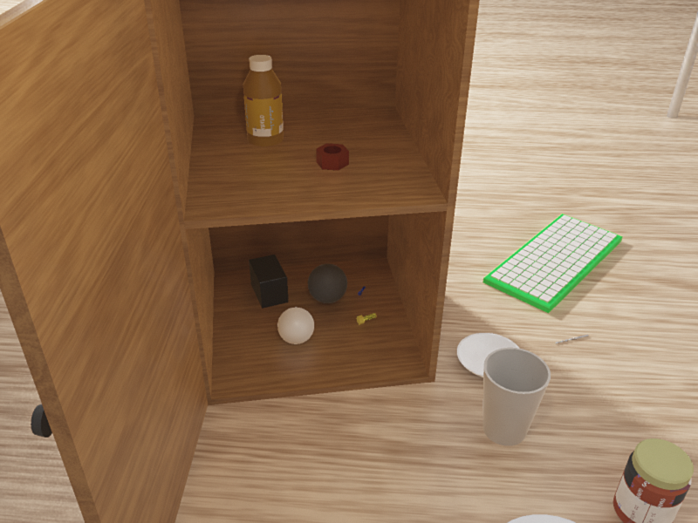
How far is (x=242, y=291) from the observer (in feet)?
3.787

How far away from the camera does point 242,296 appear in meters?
1.142

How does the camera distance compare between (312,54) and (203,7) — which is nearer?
(203,7)

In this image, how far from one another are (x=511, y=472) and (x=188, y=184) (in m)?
0.557

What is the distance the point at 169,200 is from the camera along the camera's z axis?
2.415ft

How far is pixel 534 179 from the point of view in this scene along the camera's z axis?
1524mm

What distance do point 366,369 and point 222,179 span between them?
1.167 feet

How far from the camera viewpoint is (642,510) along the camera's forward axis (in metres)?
0.769

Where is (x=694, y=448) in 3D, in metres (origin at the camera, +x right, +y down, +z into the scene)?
(0.464, 0.251, 0.899)

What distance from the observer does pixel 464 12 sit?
70.1 cm

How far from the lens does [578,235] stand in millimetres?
1306

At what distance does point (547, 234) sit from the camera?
4.272 ft

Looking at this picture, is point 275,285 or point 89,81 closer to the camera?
point 89,81

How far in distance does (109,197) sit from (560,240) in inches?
37.23

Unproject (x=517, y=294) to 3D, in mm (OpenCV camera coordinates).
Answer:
(291, 56, 1155)

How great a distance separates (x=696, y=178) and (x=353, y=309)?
93.7 cm

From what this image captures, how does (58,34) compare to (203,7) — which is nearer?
(58,34)
